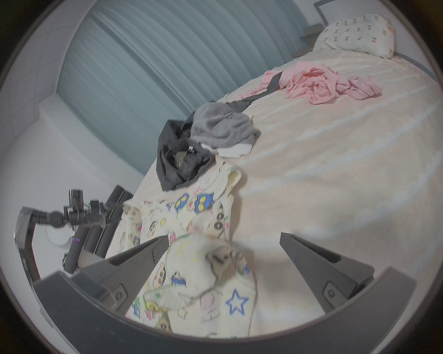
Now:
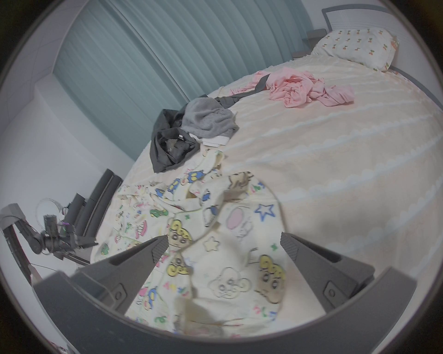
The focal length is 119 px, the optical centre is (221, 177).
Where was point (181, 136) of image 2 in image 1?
[190, 148]
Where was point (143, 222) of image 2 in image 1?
hidden
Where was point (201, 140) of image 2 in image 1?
[216, 151]
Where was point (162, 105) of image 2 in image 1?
[166, 117]
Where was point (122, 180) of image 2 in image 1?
[131, 196]
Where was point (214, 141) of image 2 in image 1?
[233, 151]
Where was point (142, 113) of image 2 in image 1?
[148, 128]
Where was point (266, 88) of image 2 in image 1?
[280, 87]
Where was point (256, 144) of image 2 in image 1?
[293, 151]
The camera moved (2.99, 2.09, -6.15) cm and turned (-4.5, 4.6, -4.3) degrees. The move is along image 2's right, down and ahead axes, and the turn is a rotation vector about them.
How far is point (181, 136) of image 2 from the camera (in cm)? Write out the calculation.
Match in image 1: (190, 148)
Lens distortion: small
With the camera's turn undone = (190, 148) rotated by (4.5, -4.6, 4.3) degrees = (181, 134)
Disparity in y = 134 - 136 = -2 px, too small to triangulate
Estimated depth ≈ 36.5 cm
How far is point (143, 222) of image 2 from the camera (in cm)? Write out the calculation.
Match in image 1: hidden, so can't triangulate
Estimated depth ≈ 26.1 cm
